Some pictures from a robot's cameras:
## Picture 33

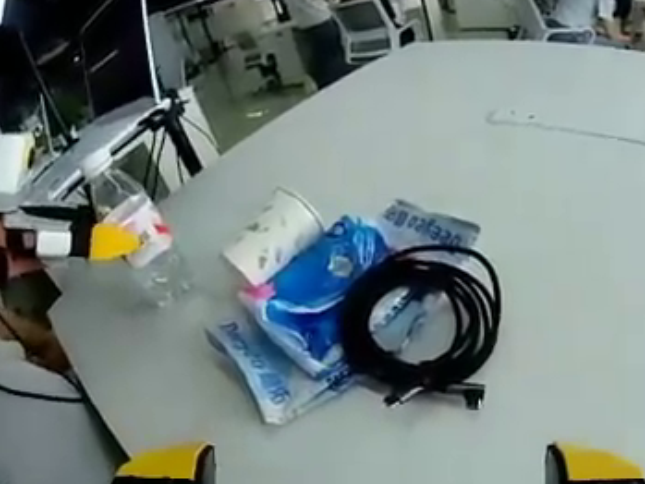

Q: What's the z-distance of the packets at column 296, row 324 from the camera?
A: ~26.8 cm.
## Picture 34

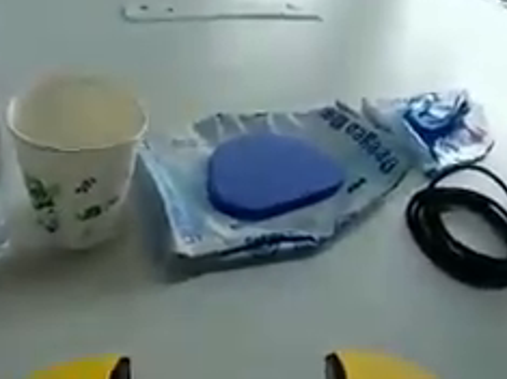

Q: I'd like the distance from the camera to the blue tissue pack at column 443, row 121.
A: ~41.7 cm.
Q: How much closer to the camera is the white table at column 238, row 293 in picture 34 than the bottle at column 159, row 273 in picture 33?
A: 8.8 cm.
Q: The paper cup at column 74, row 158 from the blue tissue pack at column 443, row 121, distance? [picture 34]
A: ~35.9 cm.
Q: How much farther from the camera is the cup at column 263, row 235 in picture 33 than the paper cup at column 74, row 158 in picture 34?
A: 11.7 cm.
